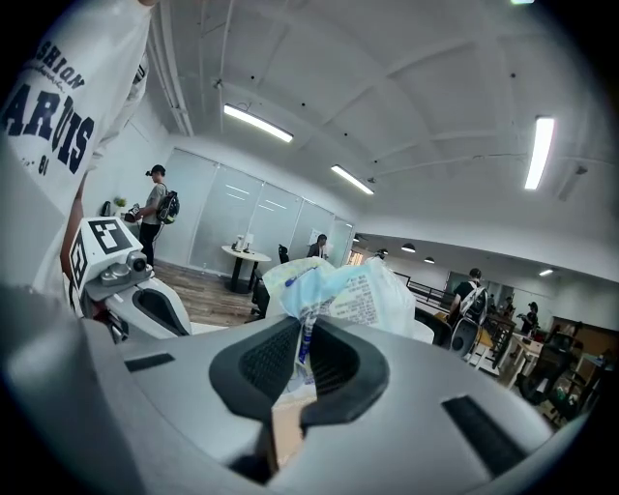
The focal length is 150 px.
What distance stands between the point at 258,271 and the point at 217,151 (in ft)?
9.32

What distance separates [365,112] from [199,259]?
14.330 ft

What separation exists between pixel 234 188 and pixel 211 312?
2.51 meters

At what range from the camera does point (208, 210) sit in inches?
107.14

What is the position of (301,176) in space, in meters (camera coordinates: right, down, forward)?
(-0.145, -1.766, 3.597)

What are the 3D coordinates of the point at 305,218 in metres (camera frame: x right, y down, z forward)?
(-0.046, -0.695, 3.816)

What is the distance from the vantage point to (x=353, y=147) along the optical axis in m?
2.90

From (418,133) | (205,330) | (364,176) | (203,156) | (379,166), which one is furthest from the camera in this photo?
(364,176)

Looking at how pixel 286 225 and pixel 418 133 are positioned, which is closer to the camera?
pixel 418 133

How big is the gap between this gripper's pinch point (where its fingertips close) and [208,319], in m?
2.11

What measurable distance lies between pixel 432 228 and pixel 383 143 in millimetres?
2152

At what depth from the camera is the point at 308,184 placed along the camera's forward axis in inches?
146.18

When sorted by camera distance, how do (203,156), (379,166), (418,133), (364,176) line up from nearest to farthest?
(418,133), (203,156), (379,166), (364,176)

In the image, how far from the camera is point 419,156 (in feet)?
7.68

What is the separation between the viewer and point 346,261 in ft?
15.48

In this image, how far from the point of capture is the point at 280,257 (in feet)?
10.35

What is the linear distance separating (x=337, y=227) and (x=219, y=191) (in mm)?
3284

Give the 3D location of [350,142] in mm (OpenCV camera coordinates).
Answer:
(967, -2252, 2783)

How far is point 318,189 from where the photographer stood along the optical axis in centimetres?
387.9

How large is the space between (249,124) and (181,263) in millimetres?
3456

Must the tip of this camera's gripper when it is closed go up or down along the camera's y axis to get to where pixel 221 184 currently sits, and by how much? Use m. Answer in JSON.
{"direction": "up", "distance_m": 1.352}

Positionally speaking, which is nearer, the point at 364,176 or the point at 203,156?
the point at 203,156

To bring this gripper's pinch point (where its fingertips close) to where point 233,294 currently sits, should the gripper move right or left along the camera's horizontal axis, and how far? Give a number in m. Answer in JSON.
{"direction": "left", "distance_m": 1.334}

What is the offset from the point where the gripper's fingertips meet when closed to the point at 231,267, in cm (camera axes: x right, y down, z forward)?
(-172.0, 47.8, 301.5)

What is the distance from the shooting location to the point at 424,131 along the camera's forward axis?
5.780 feet

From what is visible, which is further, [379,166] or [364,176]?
[364,176]

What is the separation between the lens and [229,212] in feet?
9.63
